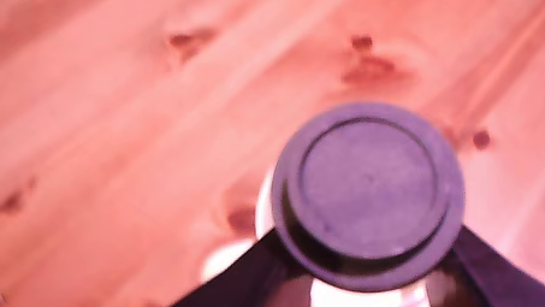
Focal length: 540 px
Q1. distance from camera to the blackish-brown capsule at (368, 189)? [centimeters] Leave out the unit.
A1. 9.7

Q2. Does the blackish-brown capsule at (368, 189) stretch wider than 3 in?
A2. No

